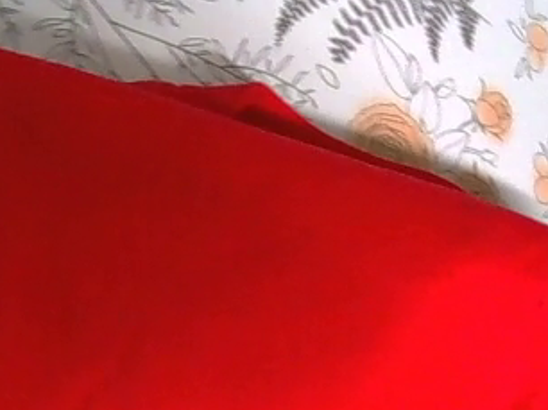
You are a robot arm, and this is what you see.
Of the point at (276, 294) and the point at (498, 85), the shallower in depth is the point at (276, 294).
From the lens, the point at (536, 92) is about 28.8 cm away.
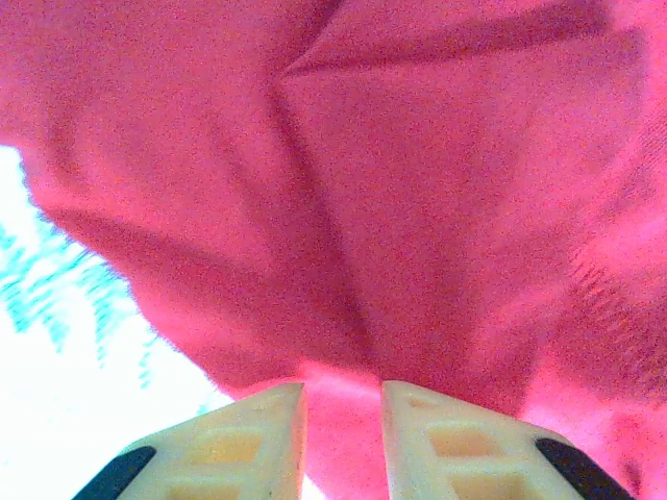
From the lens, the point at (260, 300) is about 9.8 cm away.
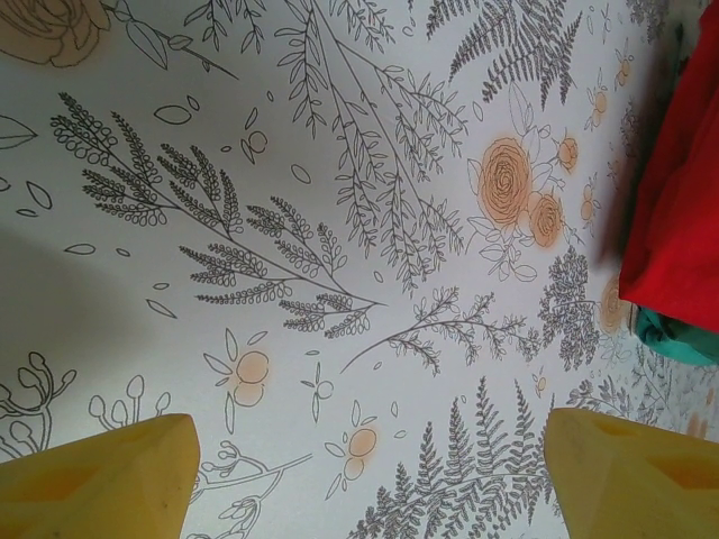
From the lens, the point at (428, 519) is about 19.5 cm away.
